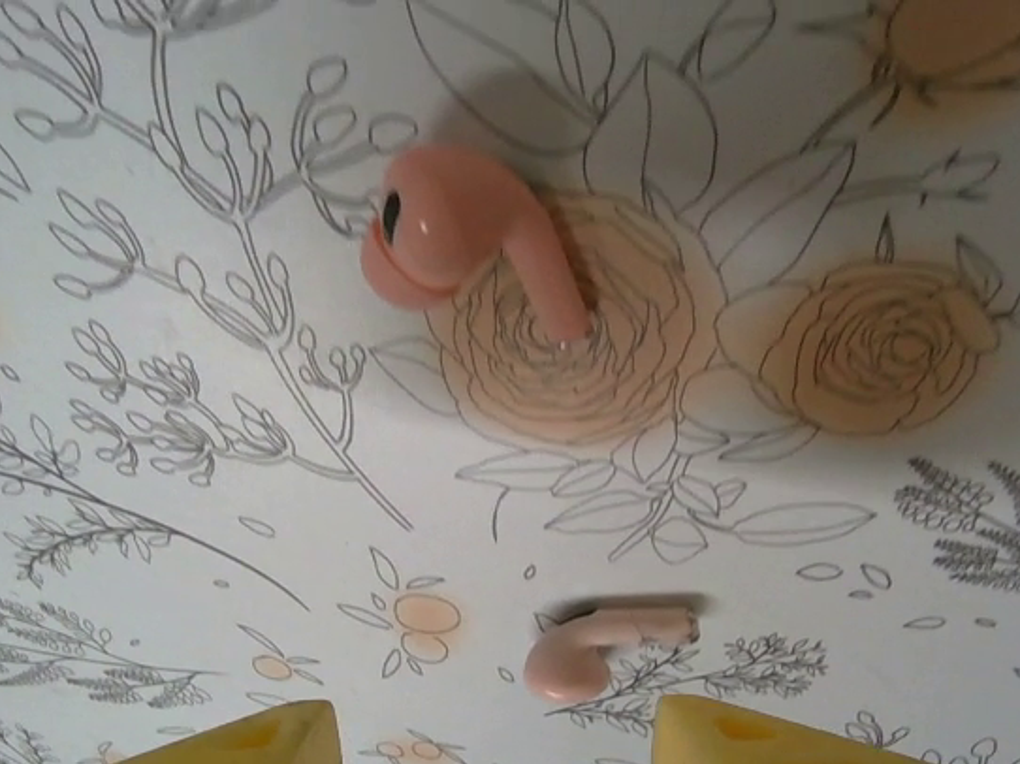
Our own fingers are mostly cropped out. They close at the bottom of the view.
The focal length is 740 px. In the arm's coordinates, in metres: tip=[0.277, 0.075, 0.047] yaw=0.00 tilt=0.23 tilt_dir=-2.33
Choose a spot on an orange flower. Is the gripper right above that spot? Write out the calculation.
Orange flower: pixel (646, 273)
Where the gripper would land: (528, 533)
Offset right in the image: about 0.014 m
Offset up in the image: about 0.047 m
Image right, in the arm's axes = (cos(yaw), sin(yaw)) = (cos(0.00), sin(0.00)) = (1.000, 0.000)
Image up, in the arm's axes = (-sin(yaw), cos(yaw)) = (0.000, 1.000)
Move = offset right * image right + offset up * image up = 0.014 * (1.000, 0.000) + 0.047 * (0.000, 1.000) = (0.014, 0.047) m
Goal = tip + move = (0.277, 0.075) + (0.014, 0.047) = (0.291, 0.122) m
Distance to move = sqrt(0.014^2 + 0.047^2) = 0.049 m
Lined up (within 0.02 m)? 0.049 >= 0.02, so no
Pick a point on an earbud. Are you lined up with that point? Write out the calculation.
Earbud: pixel (458, 207)
Where the gripper would land: (528, 533)
Offset right in the image: about -0.008 m
Offset up in the image: about 0.058 m
Image right, in the arm's axes = (cos(yaw), sin(yaw)) = (cos(0.00), sin(0.00)) = (1.000, 0.000)
Image up, in the arm's axes = (-sin(yaw), cos(yaw)) = (0.000, 1.000)
Move = offset right * image right + offset up * image up = -0.008 * (1.000, 0.000) + 0.058 * (0.000, 1.000) = (-0.008, 0.058) m
Goal = tip + move = (0.277, 0.075) + (-0.008, 0.058) = (0.269, 0.133) m
Distance to move = sqrt((-0.008)^2 + 0.058^2) = 0.059 m
Lined up (within 0.02 m)? 0.059 >= 0.02, so no
